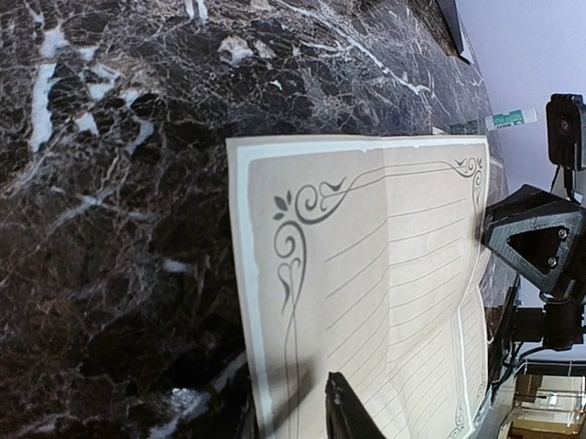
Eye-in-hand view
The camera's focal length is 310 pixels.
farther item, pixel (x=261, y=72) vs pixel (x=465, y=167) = pixel (x=465, y=167)
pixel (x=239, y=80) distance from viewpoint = 10.7cm
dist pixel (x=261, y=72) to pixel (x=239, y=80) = 1.3cm
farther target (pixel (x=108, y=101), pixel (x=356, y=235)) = pixel (x=356, y=235)
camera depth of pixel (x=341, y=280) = 11.1cm
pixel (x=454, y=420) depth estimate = 20.1cm
